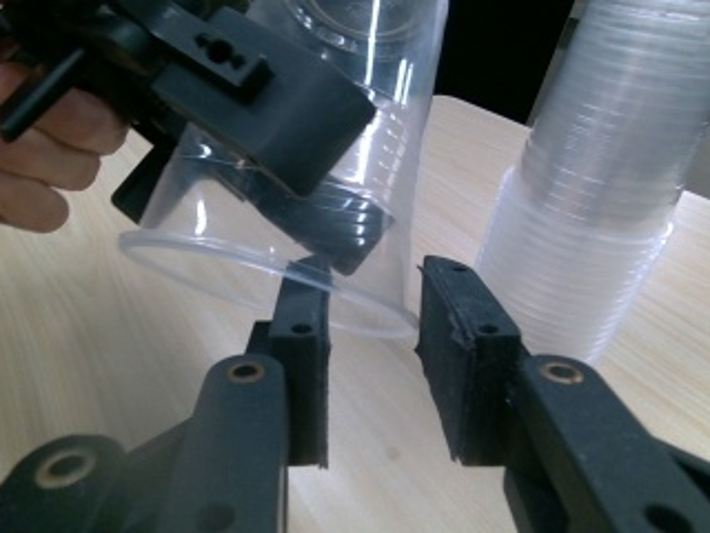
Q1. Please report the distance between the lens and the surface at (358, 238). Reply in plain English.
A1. The depth is 11.1 centimetres.

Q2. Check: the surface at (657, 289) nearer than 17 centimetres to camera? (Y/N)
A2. N

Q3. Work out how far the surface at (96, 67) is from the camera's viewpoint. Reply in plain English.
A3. 13.5 centimetres.

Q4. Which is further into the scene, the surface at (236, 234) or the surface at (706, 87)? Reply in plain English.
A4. The surface at (706, 87) lies farther out.

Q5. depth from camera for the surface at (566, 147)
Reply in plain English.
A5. It's roughly 18.7 centimetres from the lens.

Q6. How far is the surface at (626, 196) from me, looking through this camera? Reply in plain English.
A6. Roughly 18.4 centimetres.

